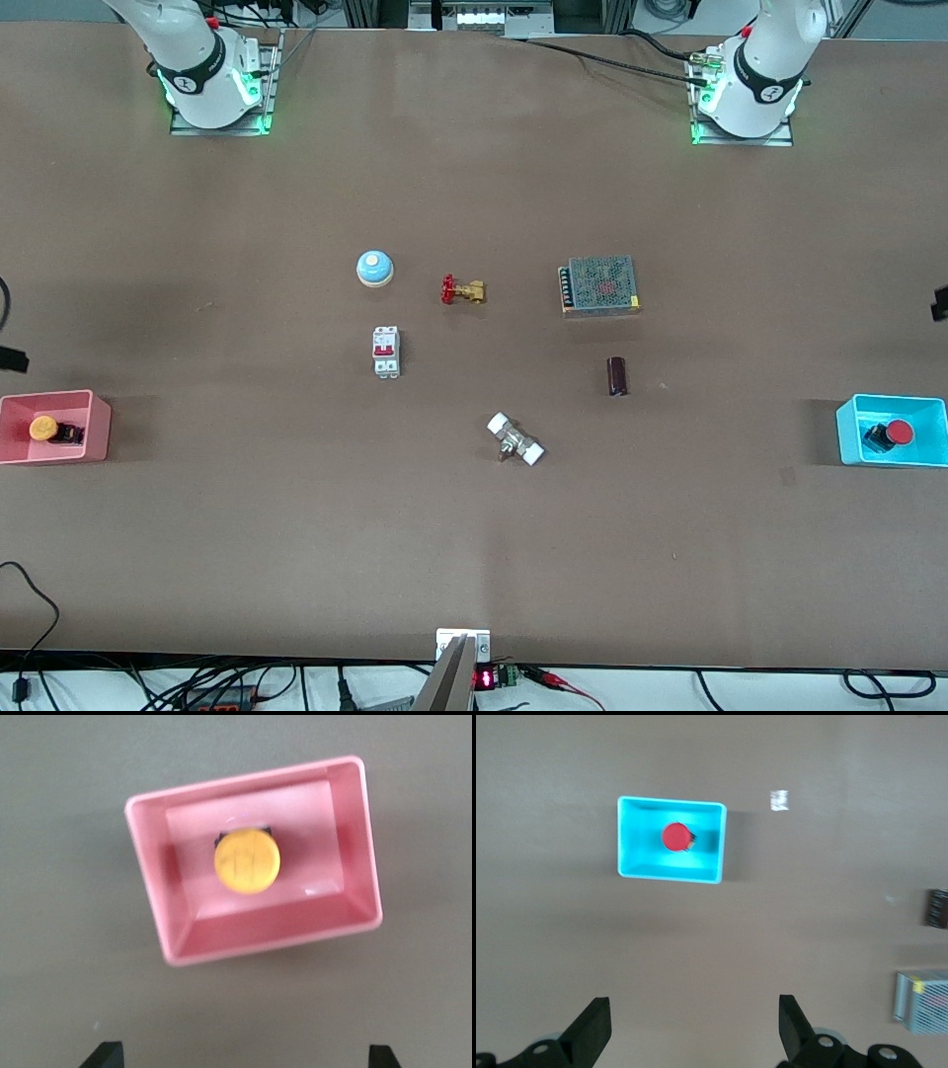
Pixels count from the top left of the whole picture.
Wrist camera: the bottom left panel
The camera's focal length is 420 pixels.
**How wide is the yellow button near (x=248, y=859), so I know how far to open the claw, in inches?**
1.5 inches

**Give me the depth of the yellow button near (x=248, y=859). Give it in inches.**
9.7 inches

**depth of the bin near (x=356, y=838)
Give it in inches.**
11.3 inches

